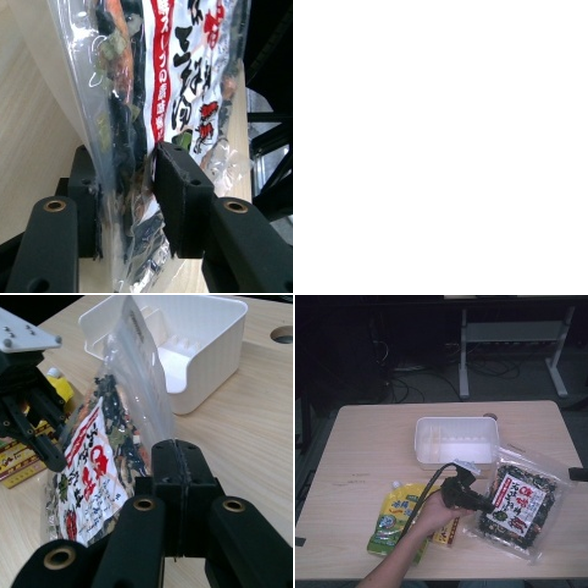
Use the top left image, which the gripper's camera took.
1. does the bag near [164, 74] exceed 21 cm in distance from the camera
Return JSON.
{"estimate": false}
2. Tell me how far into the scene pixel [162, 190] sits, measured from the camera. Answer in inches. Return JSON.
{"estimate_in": 3.9}
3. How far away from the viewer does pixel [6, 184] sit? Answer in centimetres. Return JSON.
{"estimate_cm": 13.1}
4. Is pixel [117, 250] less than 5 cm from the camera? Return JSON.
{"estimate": false}
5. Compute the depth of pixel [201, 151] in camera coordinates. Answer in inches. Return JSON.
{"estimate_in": 7.8}
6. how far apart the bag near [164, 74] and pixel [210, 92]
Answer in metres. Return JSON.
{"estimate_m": 0.078}
